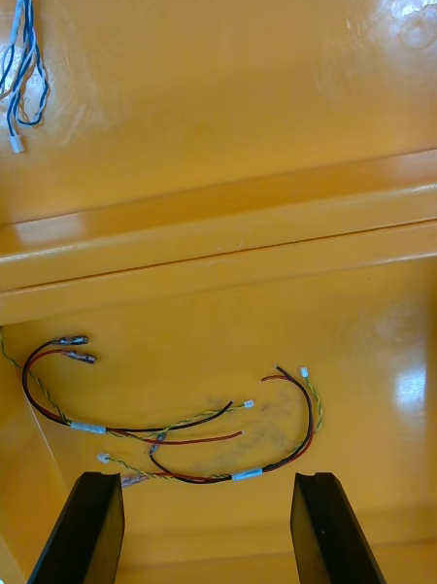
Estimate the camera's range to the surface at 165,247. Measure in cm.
16
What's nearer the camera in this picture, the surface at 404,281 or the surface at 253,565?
surface at 404,281
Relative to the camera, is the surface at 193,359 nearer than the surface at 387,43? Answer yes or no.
no
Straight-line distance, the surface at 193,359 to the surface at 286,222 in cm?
13
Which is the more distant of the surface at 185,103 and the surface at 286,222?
surface at 185,103
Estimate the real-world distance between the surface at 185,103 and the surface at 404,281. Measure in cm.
16
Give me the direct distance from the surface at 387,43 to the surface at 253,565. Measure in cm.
37
